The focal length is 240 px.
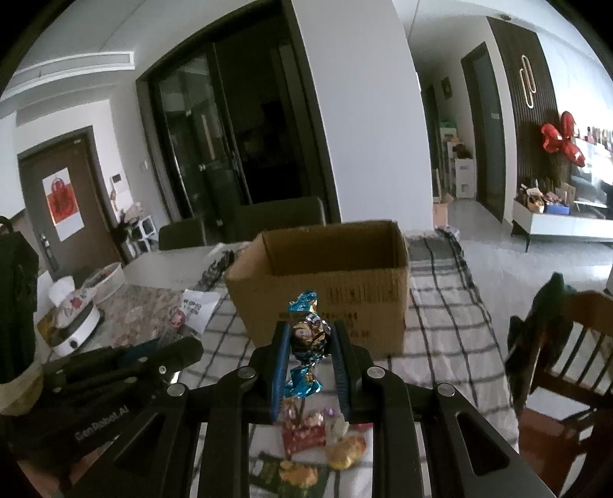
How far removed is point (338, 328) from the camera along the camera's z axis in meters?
0.11

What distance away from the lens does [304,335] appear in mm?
109

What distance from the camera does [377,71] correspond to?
3.089 feet

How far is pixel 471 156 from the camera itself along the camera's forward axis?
100.68 inches

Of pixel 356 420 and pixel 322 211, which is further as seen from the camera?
pixel 322 211

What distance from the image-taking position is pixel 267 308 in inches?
11.76

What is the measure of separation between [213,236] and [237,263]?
1869 millimetres

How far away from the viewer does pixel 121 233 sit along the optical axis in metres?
1.82

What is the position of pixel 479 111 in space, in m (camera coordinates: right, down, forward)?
(2.240, -2.018, 2.015)

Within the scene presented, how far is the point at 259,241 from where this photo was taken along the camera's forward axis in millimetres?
399

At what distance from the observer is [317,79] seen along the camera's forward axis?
1046mm

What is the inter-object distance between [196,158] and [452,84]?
12.335ft

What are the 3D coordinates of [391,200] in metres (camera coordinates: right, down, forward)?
(0.489, -0.381, 1.327)

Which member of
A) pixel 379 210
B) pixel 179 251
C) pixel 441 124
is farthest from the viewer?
pixel 441 124

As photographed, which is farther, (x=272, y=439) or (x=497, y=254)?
(x=497, y=254)

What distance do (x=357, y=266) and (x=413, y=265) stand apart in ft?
0.57

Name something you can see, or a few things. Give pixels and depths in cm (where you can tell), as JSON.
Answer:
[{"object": "box", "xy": [333, 284], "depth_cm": 25.5}, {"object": "white appliance", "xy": [77, 326]}, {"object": "wooden chair", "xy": [589, 312]}]

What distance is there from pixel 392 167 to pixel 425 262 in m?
0.95
